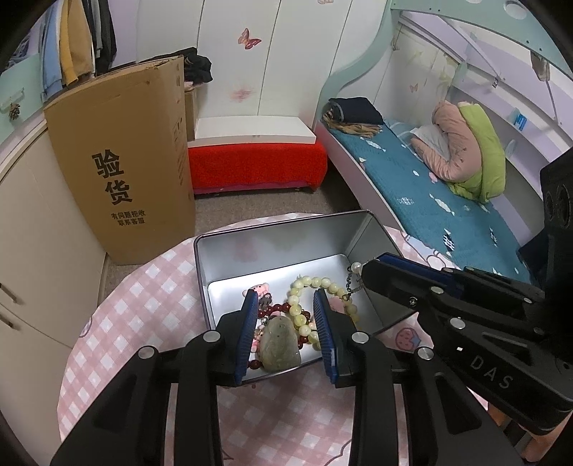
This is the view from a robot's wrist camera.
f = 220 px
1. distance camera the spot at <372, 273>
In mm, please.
125 mm
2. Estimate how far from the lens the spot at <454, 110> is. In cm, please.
92.2 cm
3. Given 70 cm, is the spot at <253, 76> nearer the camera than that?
no
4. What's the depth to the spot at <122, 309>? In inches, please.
6.0 in
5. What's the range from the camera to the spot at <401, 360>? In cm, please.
6.7 cm
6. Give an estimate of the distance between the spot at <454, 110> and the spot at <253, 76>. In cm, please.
126.6 cm
